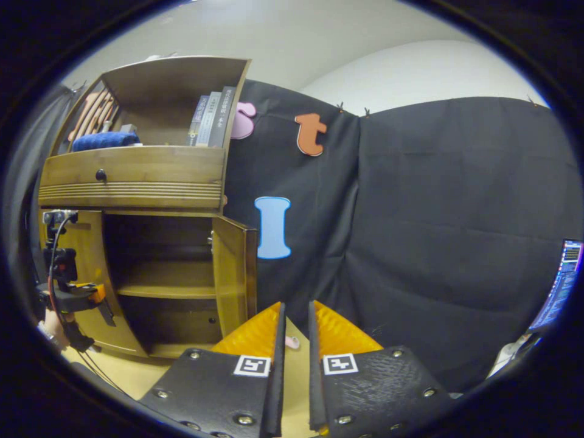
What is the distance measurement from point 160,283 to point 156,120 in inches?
27.84

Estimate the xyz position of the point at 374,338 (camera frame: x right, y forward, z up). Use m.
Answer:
(0.421, 0.759, -0.693)

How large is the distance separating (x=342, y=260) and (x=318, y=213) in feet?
1.13

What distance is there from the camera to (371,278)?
0.85m

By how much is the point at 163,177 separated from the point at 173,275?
34.0cm

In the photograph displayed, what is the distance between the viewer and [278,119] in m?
0.83

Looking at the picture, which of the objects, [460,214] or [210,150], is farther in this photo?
[460,214]

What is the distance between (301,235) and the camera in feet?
2.95

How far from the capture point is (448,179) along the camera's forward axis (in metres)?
0.57

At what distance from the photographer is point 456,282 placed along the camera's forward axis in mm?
494

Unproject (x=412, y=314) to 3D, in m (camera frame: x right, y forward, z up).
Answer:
(0.517, 0.623, -0.463)

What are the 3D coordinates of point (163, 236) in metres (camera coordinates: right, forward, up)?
(-0.484, 0.620, -0.073)

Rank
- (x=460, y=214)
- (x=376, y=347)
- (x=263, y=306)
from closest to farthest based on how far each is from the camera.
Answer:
1. (x=376, y=347)
2. (x=460, y=214)
3. (x=263, y=306)

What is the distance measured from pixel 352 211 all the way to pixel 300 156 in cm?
42.4

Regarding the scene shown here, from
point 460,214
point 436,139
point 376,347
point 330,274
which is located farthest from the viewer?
point 330,274

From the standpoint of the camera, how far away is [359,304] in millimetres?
890

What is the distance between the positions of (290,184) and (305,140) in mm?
268

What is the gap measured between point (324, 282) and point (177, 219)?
0.80 m

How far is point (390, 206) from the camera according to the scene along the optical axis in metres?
0.82

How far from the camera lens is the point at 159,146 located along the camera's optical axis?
12.22 inches

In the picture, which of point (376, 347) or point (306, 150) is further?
point (306, 150)

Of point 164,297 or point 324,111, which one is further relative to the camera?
point 324,111

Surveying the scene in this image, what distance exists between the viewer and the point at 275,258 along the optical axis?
86.1 centimetres
